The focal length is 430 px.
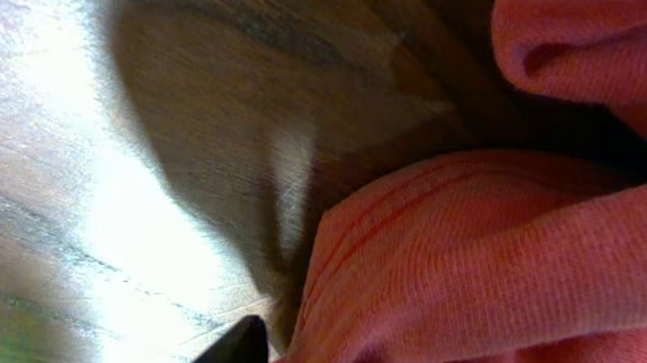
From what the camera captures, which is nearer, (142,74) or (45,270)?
(142,74)

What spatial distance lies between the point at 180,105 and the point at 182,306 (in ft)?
0.169

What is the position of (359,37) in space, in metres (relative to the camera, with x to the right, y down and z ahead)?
(0.006, -0.025, 0.074)

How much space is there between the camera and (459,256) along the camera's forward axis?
59 mm

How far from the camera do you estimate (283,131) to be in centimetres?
8.2

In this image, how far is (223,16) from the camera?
6.9cm

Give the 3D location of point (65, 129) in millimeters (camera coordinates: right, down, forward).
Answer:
(-43, -9, 76)

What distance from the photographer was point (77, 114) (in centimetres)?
7.5

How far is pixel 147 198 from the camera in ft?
0.282

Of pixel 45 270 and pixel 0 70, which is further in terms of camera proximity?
pixel 45 270

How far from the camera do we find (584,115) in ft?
0.292

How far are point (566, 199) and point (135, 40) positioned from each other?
7.4cm

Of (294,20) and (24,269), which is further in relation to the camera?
(24,269)

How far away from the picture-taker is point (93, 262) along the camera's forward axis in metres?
0.093

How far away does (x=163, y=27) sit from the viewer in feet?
0.226

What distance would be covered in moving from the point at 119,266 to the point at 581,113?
0.104 metres

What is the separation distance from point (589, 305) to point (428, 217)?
2.6cm

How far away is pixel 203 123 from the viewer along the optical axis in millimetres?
79

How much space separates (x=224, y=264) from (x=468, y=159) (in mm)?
58

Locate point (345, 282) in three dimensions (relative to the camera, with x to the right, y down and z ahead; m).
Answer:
(0.004, 0.017, 0.073)

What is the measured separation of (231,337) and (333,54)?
5.5 cm
